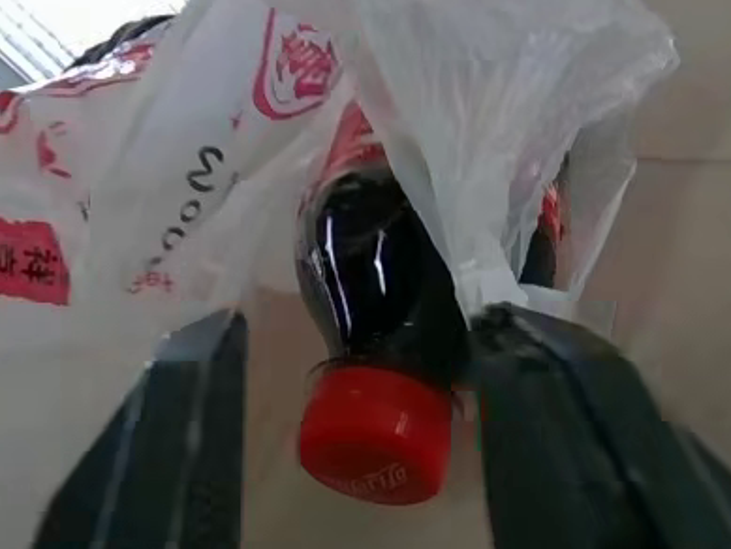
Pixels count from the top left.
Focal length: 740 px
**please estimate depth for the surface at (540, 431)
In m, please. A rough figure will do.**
That's 0.07 metres.

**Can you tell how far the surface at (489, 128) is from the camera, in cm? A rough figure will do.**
13 centimetres from the camera.

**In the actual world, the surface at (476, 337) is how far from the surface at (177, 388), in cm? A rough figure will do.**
Around 4 centimetres, point to point.

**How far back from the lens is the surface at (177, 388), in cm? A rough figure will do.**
The surface at (177, 388) sits about 7 centimetres away.

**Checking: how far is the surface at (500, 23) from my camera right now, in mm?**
I'd estimate 140 millimetres.

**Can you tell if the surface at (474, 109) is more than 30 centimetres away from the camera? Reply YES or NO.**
NO.

